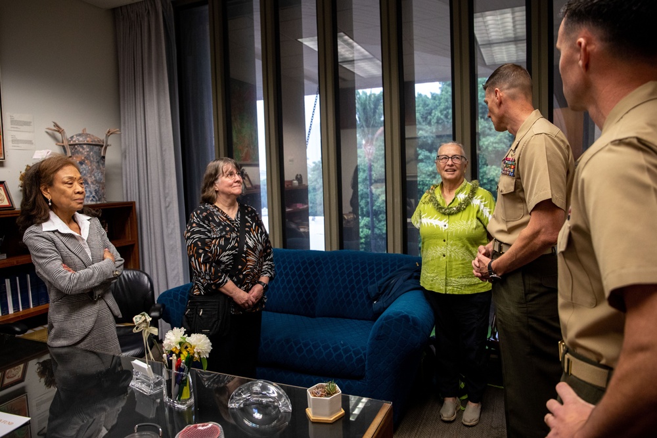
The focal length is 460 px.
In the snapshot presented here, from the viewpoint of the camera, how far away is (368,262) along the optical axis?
3424 mm

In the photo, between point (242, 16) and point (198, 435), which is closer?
point (198, 435)

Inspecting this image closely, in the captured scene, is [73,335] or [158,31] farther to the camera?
[158,31]

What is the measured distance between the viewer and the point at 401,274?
3.21m

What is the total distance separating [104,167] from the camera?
402 centimetres

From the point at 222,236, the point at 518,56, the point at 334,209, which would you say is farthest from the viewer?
the point at 334,209

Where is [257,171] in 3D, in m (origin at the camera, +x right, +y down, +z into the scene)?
(-0.66, -0.44, 4.26)

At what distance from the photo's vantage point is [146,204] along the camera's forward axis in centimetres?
434

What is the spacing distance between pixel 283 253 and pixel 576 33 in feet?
10.1

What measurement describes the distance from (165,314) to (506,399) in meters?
2.27

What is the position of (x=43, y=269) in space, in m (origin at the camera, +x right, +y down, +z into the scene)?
(-1.33, 0.24, 2.15)

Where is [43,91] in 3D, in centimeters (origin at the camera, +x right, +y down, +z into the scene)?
(-236, -105, 381)

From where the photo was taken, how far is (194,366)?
242cm

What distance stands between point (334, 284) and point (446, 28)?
82.8 inches

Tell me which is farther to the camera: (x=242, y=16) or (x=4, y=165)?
(x=242, y=16)

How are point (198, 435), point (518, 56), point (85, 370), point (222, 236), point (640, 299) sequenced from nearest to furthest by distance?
point (640, 299) < point (198, 435) < point (85, 370) < point (222, 236) < point (518, 56)

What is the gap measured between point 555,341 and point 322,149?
8.36ft

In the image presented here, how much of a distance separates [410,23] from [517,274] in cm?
246

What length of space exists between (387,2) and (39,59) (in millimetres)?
2859

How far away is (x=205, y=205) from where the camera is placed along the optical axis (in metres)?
2.48

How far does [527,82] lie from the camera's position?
6.32 feet

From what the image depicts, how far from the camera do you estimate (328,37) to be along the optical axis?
3826mm

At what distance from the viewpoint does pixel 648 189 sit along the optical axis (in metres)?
0.67
